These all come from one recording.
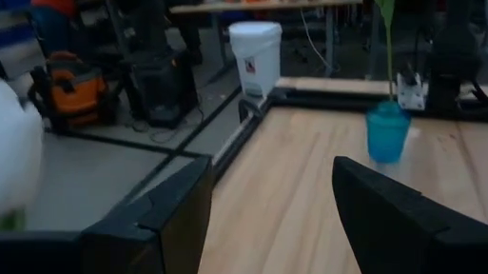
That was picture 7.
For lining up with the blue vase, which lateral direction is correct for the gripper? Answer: Right.
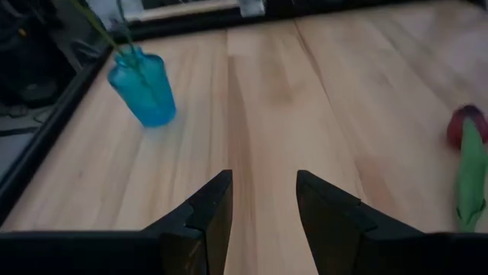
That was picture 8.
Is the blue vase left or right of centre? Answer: Left.
